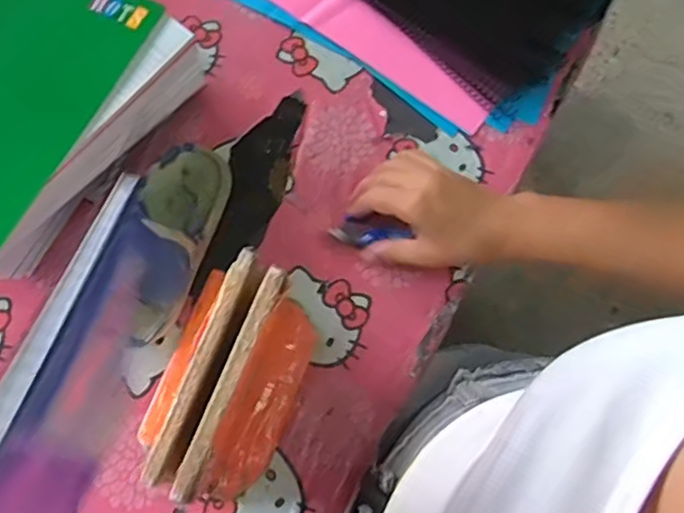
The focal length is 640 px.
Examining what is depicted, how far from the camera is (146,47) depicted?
1.552 feet

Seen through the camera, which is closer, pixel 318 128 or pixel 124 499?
pixel 124 499

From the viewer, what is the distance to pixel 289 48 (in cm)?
60.6

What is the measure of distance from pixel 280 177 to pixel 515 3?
0.35m

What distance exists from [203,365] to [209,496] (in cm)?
13.3

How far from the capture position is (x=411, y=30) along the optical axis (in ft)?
2.02

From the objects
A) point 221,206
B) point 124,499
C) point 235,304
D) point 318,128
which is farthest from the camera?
point 318,128

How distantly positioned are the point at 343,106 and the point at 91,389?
329 millimetres

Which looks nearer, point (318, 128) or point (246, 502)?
point (246, 502)

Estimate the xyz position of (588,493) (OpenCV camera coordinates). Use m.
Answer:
(0.089, 0.086, 0.245)

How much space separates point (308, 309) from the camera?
0.53 metres

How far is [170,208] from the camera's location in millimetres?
538

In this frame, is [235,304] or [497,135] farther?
[497,135]

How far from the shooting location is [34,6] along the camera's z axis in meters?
0.48

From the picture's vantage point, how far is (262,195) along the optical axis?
1.835 ft

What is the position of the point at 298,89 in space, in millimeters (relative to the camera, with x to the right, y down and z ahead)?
(-41, -158, 594)

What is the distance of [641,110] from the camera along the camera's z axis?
161.1 cm

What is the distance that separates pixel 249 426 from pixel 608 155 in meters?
1.35

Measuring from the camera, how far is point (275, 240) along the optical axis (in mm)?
543

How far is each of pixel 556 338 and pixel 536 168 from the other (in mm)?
669

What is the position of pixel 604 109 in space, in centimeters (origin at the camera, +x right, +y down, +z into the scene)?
(65.0, -36.7, 162.3)

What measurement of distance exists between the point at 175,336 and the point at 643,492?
37.2cm

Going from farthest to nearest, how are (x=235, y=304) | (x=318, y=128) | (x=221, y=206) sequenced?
(x=318, y=128) → (x=221, y=206) → (x=235, y=304)
